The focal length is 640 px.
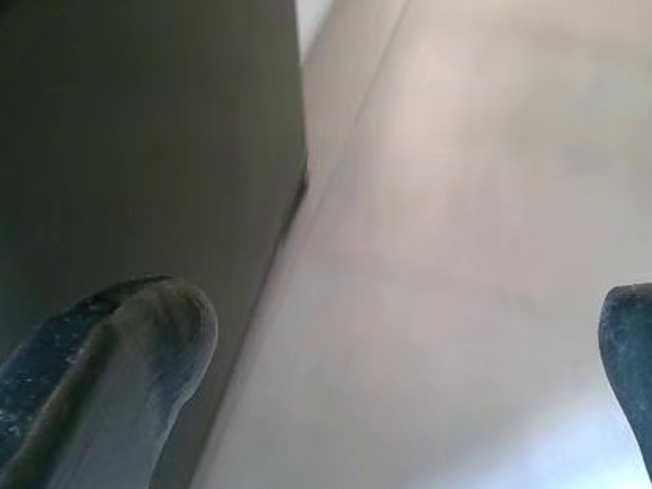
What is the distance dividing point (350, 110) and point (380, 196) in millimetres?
164

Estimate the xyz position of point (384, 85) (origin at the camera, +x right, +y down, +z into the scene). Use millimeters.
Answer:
(92, -246, 982)

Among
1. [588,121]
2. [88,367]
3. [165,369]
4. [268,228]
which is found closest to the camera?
[88,367]

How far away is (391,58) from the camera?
3.347 ft

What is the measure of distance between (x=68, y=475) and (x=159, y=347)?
0.026 meters

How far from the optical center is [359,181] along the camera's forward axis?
880 mm

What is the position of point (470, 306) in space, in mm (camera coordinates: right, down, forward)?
(185, 79, 793)

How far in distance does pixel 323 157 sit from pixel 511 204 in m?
0.270

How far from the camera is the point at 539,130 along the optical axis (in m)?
0.923

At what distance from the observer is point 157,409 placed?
0.086m

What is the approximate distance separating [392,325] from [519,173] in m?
0.292

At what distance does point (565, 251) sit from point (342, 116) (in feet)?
1.224

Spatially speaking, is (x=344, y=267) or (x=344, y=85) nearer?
(x=344, y=267)

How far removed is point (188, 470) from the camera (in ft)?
2.117

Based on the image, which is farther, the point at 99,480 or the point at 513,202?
the point at 513,202

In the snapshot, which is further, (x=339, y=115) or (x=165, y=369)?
(x=339, y=115)

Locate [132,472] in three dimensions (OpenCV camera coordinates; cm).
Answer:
(-2.4, 2.8, 7.7)

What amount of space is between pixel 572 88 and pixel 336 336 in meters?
0.553

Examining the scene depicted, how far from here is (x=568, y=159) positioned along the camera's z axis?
2.940 ft

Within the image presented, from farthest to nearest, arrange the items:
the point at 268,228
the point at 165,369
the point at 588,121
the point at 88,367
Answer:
the point at 588,121 > the point at 268,228 > the point at 165,369 > the point at 88,367

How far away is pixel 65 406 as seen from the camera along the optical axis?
62 millimetres

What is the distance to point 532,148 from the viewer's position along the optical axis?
2.971ft

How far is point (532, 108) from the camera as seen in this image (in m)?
0.951
